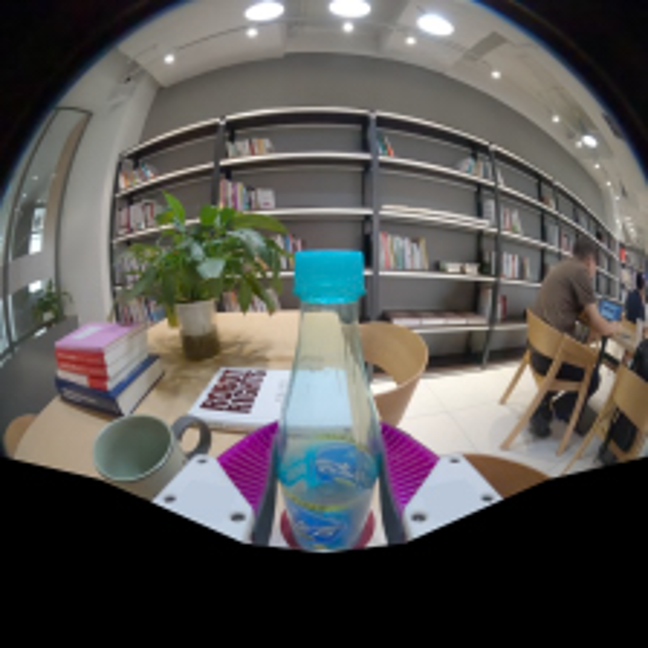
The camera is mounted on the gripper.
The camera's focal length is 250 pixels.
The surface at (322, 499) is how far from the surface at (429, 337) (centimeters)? Around 224.6cm.
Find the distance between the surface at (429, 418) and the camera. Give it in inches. Around 56.0in.
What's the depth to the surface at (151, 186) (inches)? Around 57.6in.
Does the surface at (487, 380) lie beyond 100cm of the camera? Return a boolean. True
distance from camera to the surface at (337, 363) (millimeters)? Around 112mm.
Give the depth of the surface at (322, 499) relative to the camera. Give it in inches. Around 4.4in.
